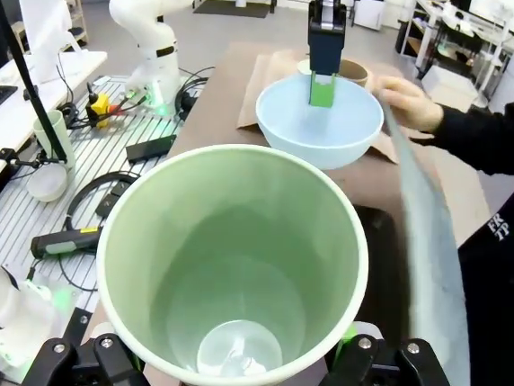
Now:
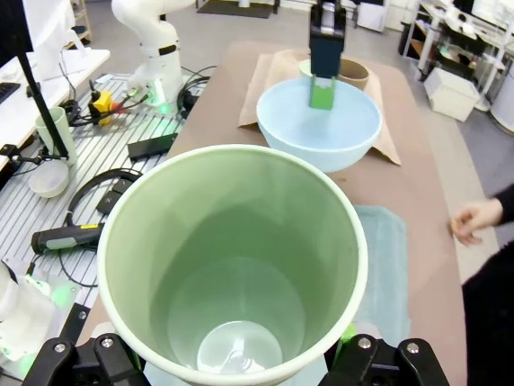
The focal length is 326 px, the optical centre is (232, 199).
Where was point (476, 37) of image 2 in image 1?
[473, 34]
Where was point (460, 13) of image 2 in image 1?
[457, 11]
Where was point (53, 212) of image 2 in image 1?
[52, 216]
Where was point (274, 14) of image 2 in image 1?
[271, 14]
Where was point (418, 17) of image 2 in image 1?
[415, 15]
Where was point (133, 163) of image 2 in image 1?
[131, 165]
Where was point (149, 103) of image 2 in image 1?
[147, 104]
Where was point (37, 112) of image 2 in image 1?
[34, 115]
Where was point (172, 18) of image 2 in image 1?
[170, 19]
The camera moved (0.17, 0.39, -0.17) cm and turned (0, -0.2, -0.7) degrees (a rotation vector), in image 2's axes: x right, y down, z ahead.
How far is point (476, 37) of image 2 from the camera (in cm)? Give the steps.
In image 1: (473, 34)
Lens distortion: too large to triangulate
Estimated depth ≈ 211.2 cm
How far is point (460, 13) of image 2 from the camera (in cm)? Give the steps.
In image 1: (457, 11)
Lens distortion: too large to triangulate
Estimated depth ≈ 214.6 cm
